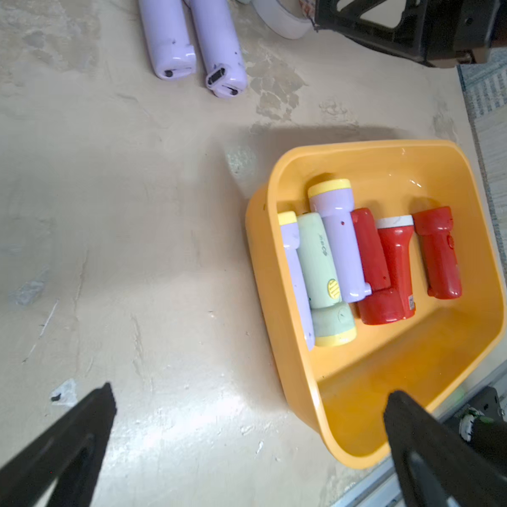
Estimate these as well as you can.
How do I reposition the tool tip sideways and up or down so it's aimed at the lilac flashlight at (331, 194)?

3.1 inches right, 0.1 inches up

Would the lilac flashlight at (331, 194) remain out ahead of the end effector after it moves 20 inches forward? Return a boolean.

False

